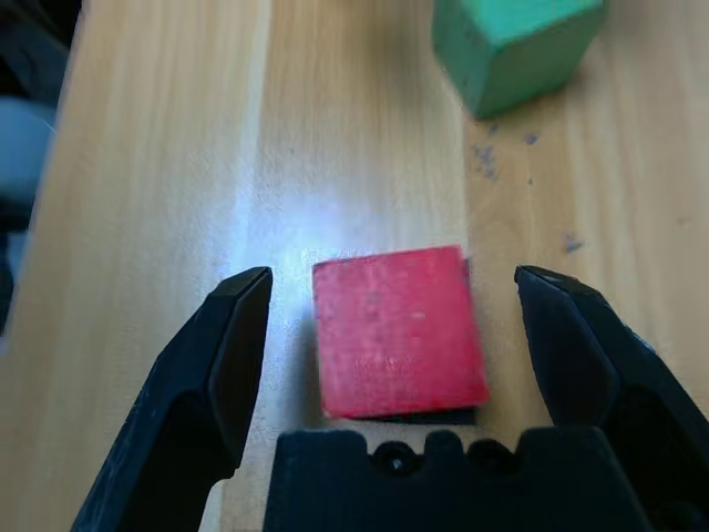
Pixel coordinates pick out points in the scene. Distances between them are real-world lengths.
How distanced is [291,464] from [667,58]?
0.656ft

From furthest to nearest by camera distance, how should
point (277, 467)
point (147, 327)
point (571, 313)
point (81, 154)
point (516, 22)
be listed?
point (81, 154) → point (147, 327) → point (516, 22) → point (571, 313) → point (277, 467)

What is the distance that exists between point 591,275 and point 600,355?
0.234ft

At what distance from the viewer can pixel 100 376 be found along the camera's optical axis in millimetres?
150

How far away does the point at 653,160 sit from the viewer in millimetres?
154

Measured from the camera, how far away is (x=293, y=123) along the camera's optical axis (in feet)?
0.57

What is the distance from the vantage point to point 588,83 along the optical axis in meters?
0.17

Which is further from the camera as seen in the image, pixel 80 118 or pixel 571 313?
pixel 80 118

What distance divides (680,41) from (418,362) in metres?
0.17

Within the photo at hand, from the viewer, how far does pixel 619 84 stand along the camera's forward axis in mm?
165

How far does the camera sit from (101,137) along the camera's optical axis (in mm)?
181

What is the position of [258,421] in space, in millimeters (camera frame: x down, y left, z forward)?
(50, 29, 140)

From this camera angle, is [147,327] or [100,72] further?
[100,72]

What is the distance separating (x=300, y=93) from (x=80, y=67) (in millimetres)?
104

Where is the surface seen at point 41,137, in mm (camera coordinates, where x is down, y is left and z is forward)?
(-102, 243, 341)

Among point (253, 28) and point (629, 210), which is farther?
point (253, 28)

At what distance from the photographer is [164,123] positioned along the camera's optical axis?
0.18m

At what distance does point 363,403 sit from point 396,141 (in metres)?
0.10

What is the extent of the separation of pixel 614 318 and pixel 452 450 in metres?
0.05

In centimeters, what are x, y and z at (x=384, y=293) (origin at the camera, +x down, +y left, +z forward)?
(0.7, -0.9, 11.1)

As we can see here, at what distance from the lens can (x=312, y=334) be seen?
0.15 meters

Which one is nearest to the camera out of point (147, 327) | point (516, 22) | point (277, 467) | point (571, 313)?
point (277, 467)

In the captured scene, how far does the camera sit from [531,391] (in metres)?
0.14
